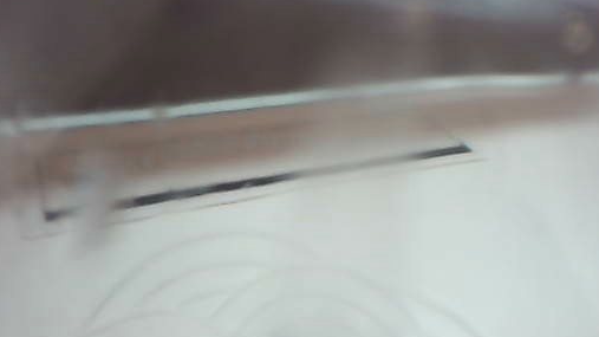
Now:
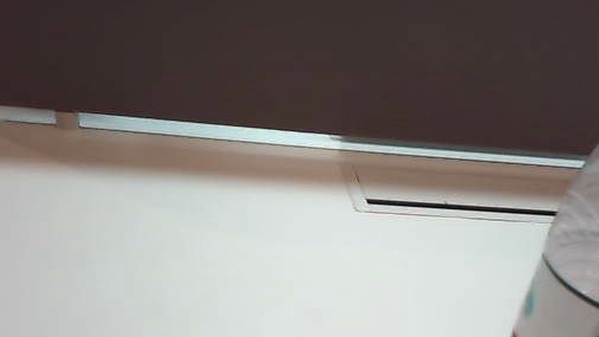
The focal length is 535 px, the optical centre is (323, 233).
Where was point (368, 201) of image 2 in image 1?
[46, 216]
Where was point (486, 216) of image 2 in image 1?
[222, 201]
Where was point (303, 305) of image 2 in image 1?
out of view
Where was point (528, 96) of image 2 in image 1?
[253, 22]
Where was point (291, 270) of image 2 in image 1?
out of view
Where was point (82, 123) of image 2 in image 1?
out of view
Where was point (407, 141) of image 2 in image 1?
[110, 105]
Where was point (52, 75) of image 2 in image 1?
out of view
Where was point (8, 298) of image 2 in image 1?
out of view
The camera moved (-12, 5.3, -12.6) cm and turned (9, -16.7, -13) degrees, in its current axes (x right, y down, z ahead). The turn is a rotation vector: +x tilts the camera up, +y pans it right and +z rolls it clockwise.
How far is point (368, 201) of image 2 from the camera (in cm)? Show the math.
Match in image 1: (46, 216)
Lens distortion: small
Without the rotation = (46, 216) rotated by (-9, 16.7, 13) degrees = (222, 258)
Parallax in x = 222 - 368 = -146 px
Pixels from centre = 222 - 323 = -101 px
Depth = (focal length * move right - pixels from centre * move ahead) / parallax = (535 * (-12) - (-101) * (-12.6)) / (-146) = (-6420 - 1272.6) / (-146) = -7692.6 / (-146) = 52.7 cm
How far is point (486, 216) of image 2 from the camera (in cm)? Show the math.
Match in image 1: (222, 201)
Lens distortion: small
Without the rotation = (222, 201) rotated by (-9, 16.7, 13) degrees = (378, 281)
Parallax in x = 378 - 486 = -108 px
Pixels from centre = 378 - 323 = 55 px
Depth = (focal length * move right - pixels from centre * move ahead) / parallax = (535 * (-12) - 55 * (-12.6)) / (-108) = (-6420 - (-693)) / (-108) = -5727 / (-108) = 53.0 cm
